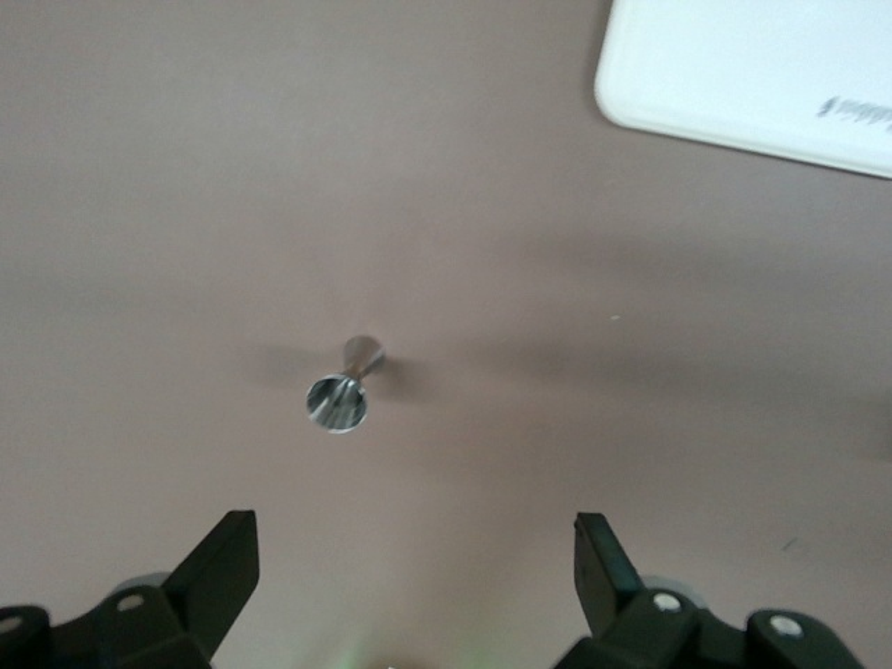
(1) Camera view: the shiny silver hourglass measure located at (336, 397) left or right of the gripper?
Solution: Left.
(2) If the end effector travels 6.4 inches straight along where it's pointed, does it stop short of the shiny silver hourglass measure located at (336, 397)?
Solution: Yes.
